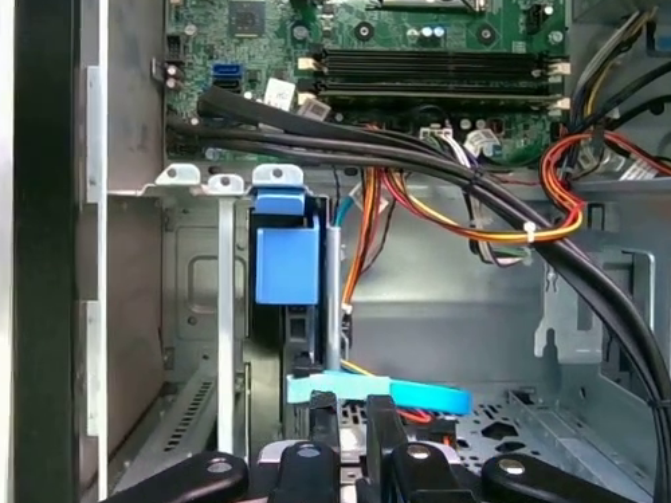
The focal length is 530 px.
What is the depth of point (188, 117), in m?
0.324
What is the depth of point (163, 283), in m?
0.338
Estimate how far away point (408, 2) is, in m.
0.323
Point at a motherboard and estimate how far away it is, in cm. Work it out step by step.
Location: (399, 4)
Edges: (167, 21), (565, 21)
Size in pixels = 565 - 167 = 398 px
Real size ≈ 24.7 cm
Depth = focal length * real size / size in pixels = 530 * 24.7 / 398 = 32.9 cm
